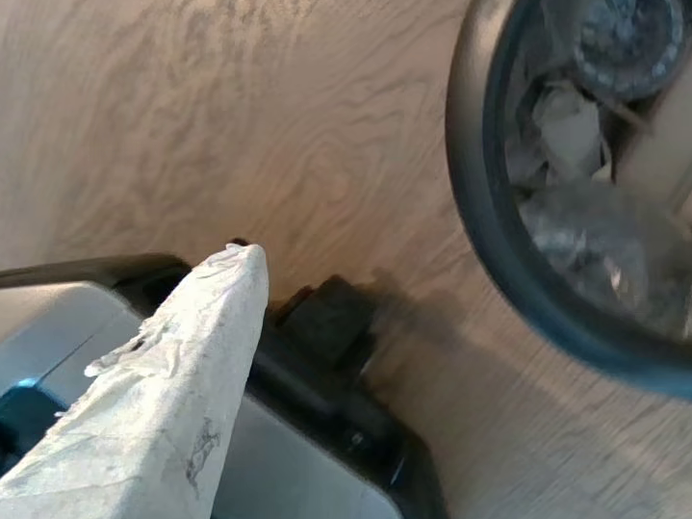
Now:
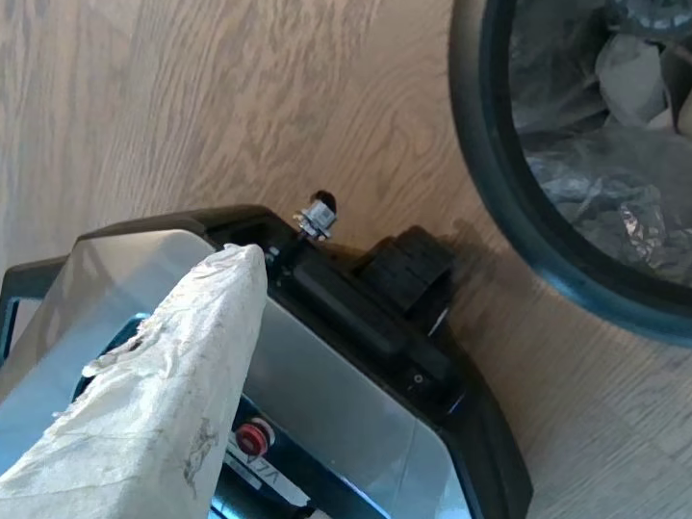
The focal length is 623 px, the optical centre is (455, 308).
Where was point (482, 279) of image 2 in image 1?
[401, 329]
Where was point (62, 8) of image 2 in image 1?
out of view
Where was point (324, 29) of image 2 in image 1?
[232, 68]
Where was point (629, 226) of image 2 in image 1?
[614, 280]
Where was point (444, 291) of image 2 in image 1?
[366, 342]
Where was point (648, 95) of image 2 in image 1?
[588, 149]
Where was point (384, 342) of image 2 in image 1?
[321, 401]
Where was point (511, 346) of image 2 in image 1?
[431, 395]
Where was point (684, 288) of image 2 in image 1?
[680, 340]
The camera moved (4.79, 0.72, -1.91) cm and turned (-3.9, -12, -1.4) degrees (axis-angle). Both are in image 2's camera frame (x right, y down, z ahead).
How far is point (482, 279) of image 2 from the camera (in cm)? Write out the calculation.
In image 1: (401, 329)
Lens distortion: small
With the camera's turn undone = (401, 329) rotated by (3.9, 12, 1.4) degrees = (532, 287)
Shift in x = 532 − 482 = 50 px
Pixels from centre = 532 − 455 = 77 px
Depth = (focal length × move right − pixels from centre × move ahead) ÷ shift = (623 × 4.79 − 77 × (-1.91)) ÷ 50 = (2984.17 − (-147.07)) ÷ 50 = 3131.24 ÷ 50 = 62.6 cm
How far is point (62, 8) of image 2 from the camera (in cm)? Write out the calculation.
In image 1: out of view, so can't triangulate
Depth by eye ≈ 70.6 cm
